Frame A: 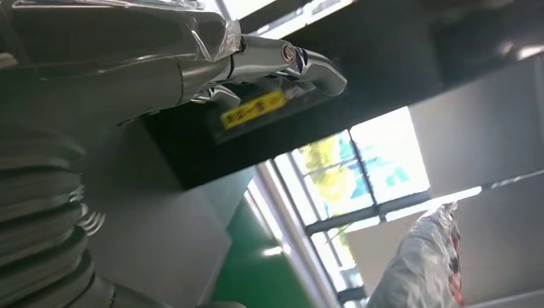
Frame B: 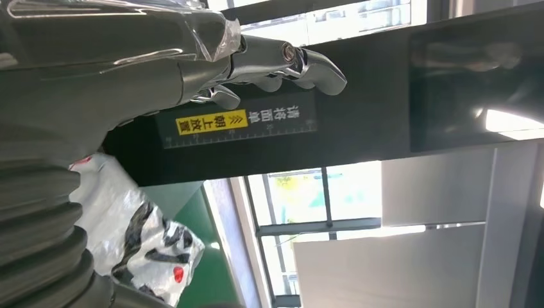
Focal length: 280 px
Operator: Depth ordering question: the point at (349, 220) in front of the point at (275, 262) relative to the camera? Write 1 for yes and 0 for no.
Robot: 1
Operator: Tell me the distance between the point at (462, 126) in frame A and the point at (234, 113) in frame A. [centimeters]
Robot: 226.7 cm
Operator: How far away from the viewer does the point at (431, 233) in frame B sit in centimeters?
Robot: 228.8 cm
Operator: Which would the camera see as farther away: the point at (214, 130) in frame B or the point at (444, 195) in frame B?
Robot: the point at (444, 195) in frame B
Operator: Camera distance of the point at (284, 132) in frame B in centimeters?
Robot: 32.1 cm
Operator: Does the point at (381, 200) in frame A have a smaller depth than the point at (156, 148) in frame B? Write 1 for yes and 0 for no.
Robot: 0
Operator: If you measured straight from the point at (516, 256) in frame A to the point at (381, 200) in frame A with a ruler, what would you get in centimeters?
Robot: 108.0 cm
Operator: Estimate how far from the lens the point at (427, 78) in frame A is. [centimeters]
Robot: 31.7 cm
